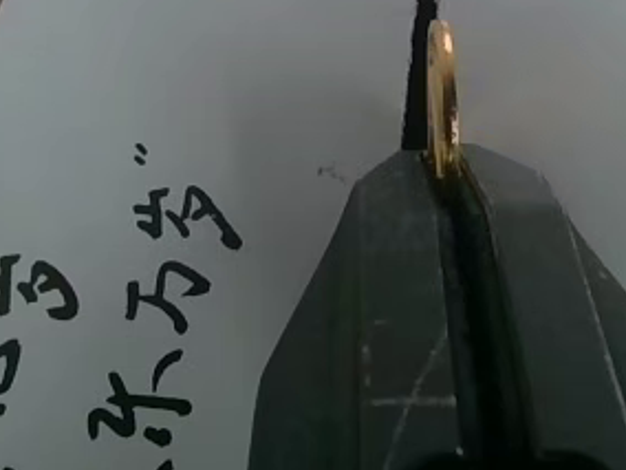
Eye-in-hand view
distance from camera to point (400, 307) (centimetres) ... 7
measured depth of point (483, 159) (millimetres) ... 94
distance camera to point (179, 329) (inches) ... 4
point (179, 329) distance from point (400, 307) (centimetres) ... 4
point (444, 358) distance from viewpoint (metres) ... 0.06
